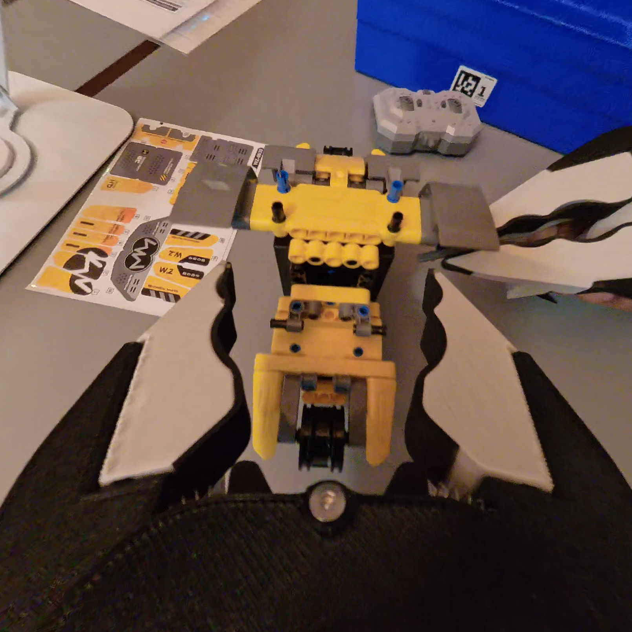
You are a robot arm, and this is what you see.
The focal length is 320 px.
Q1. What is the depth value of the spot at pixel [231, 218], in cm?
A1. 12.3 centimeters, roughly.

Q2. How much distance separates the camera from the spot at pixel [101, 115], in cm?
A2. 30.4 centimeters or so.

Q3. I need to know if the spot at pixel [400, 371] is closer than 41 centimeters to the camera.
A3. Yes.

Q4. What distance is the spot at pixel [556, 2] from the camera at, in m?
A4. Looks like 0.350 meters.

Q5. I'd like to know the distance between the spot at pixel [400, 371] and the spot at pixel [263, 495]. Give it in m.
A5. Around 0.192 meters.

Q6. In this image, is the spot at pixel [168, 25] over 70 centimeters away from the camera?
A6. No.

